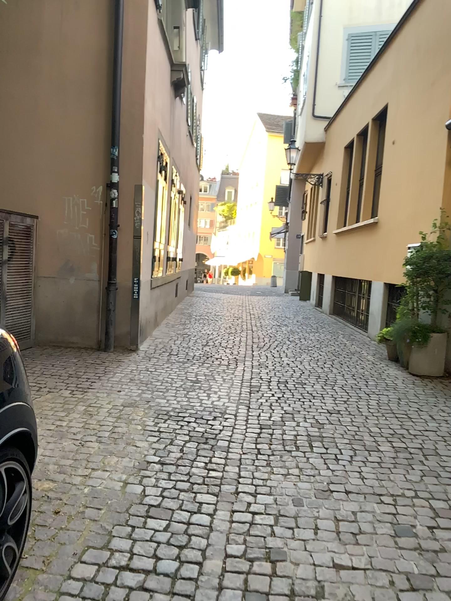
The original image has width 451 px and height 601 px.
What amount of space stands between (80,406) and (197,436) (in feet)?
3.50

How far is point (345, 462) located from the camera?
322 centimetres

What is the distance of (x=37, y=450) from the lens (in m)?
3.07

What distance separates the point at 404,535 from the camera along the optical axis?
7.80ft

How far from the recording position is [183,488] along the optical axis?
2746mm

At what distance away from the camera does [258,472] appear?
3.02 m

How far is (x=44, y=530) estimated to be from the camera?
224cm

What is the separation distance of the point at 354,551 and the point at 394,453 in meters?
1.32

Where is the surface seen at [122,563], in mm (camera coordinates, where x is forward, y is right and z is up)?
(2066, -423, -1115)

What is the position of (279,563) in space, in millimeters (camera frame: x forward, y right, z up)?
(2121, 233, -1144)

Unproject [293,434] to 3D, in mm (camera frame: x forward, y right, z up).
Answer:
(3699, 511, -1040)

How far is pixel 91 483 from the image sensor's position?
2705mm

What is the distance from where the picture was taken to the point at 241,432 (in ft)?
12.2

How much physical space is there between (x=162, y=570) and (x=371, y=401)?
3059 mm

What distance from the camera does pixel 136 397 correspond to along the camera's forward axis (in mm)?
4445
